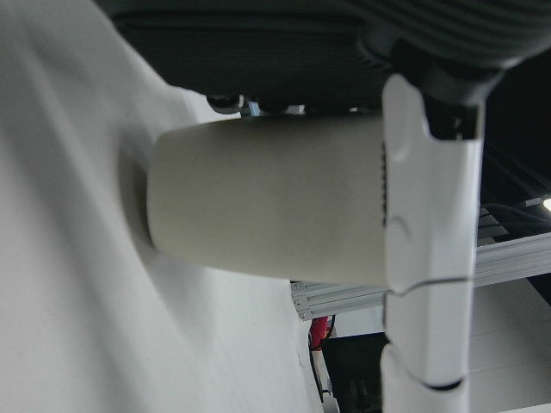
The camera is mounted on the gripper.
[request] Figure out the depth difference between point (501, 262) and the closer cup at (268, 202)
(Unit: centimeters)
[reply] ~52.6 cm
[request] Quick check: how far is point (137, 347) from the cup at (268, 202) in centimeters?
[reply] ~7.0 cm
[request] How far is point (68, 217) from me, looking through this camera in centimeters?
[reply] ~11.5 cm
